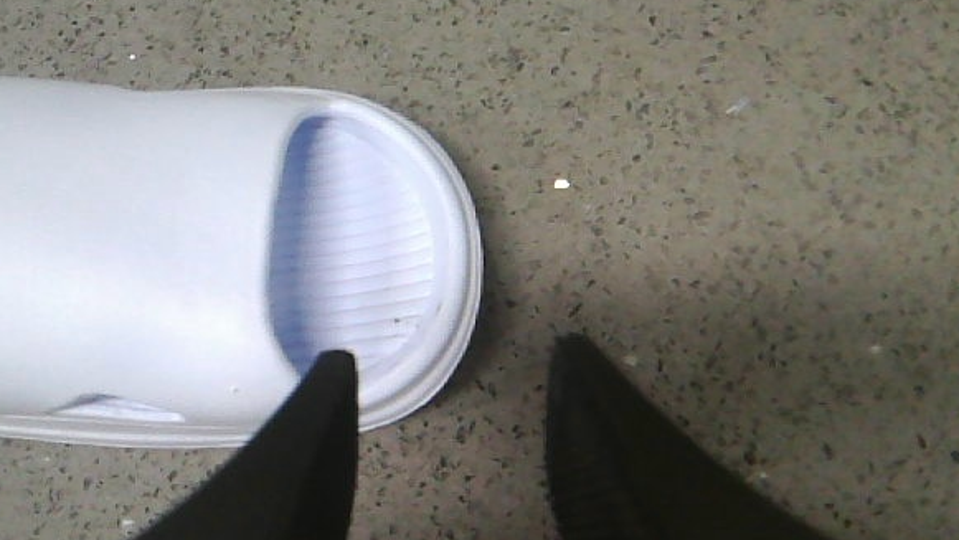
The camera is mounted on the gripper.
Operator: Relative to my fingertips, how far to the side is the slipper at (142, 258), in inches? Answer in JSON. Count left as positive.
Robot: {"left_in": 2.8}
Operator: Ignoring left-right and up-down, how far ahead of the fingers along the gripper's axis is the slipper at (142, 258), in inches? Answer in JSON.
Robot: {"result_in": 2.8}
